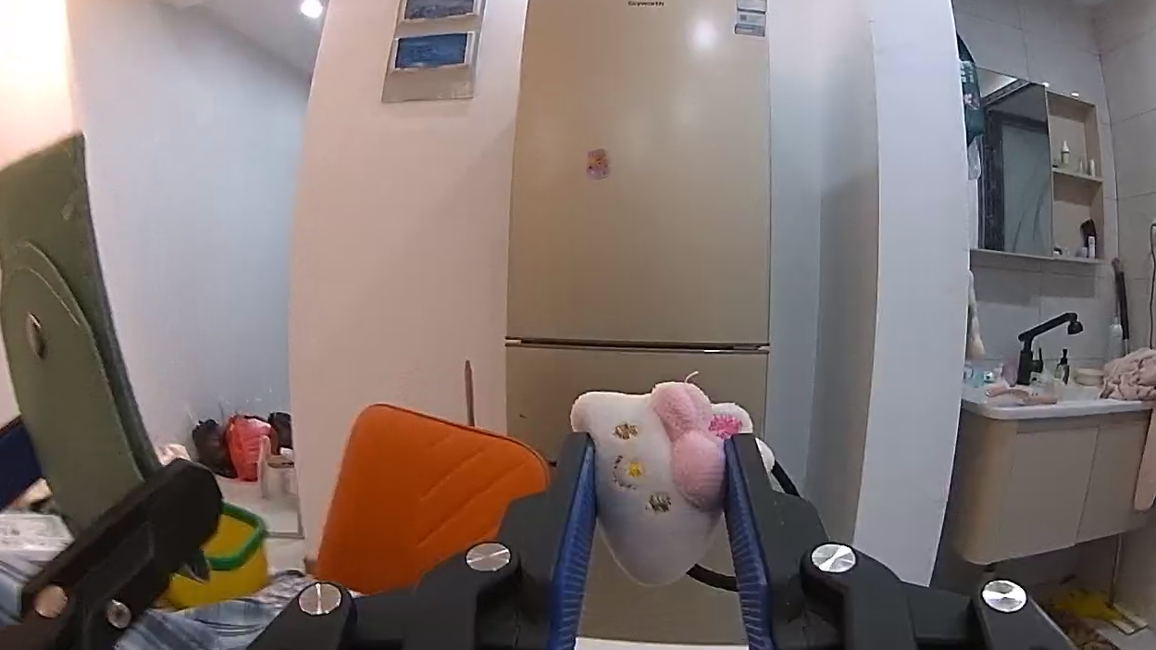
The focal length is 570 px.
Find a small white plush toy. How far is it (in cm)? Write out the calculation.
Position in the image: (657, 447)
Edge pixels: (652, 390), (699, 559)
Size in the image = √((699 - 652)² + (559 - 390)²) = 175 px
Actual size ≈ 3.9 cm
Depth = focal length · actual size / size in the image = 570 · 3.9 / 175 = 12.7 cm
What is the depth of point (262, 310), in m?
2.778
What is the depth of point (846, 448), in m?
1.305
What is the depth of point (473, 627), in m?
0.066
